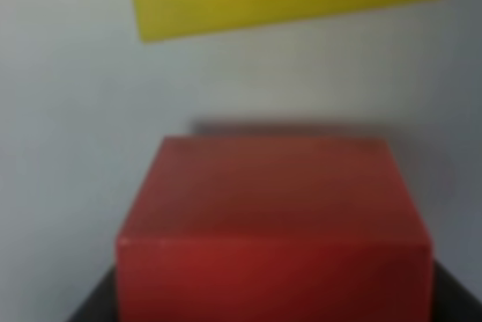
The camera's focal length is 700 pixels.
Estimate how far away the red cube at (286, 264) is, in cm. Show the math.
Real span ≈ 4.6 cm
Edges: (117, 264), (431, 264)
Span in pixels = 431 - 117 = 314 px
Distance = focal length * real span / span in pixels = 700 * 4.6 / 314 = 10.3 cm
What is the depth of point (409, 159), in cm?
13.8
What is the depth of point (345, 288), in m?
0.104
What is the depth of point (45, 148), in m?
0.139
